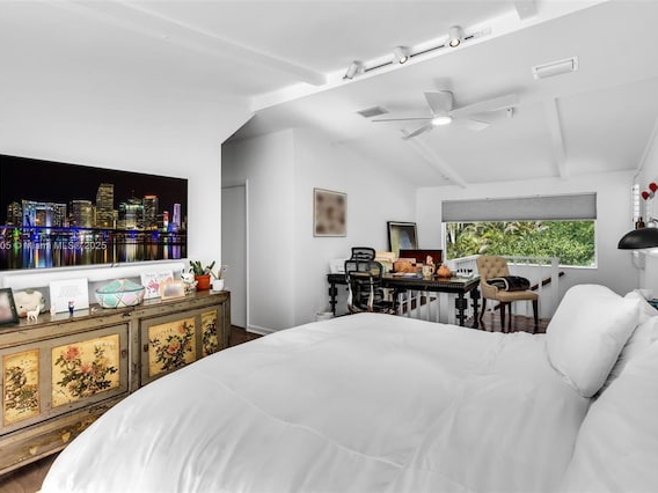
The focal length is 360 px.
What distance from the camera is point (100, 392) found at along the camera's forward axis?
2408 mm

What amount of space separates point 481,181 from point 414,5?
17.1 ft

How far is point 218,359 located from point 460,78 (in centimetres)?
306

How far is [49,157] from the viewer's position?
8.40 feet

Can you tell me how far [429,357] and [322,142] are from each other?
4.04 m

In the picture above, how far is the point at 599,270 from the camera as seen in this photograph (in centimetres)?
613

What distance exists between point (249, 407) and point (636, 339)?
1.31 metres

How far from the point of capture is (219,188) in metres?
3.76

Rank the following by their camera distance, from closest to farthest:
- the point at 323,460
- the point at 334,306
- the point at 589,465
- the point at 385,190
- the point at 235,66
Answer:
the point at 589,465 < the point at 323,460 < the point at 235,66 < the point at 334,306 < the point at 385,190

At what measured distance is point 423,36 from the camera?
9.01 ft

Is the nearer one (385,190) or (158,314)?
(158,314)

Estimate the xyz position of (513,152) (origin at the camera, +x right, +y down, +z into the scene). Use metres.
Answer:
(2.81, -1.43, 5.48)

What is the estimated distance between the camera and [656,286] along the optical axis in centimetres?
392

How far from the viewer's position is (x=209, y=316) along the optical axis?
3.18m

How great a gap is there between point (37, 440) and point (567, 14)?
417 cm

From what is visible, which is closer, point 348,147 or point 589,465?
point 589,465

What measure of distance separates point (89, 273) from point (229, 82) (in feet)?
6.74

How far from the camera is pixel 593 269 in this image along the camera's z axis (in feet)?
20.3

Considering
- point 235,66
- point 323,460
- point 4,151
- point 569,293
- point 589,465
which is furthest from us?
point 235,66

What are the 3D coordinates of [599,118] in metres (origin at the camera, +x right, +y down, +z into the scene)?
(3.23, -1.53, 4.31)

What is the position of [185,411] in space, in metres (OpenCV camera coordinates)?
(-0.45, 0.52, 1.14)

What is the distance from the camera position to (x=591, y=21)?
237 cm

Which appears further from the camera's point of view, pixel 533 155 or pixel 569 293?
pixel 533 155
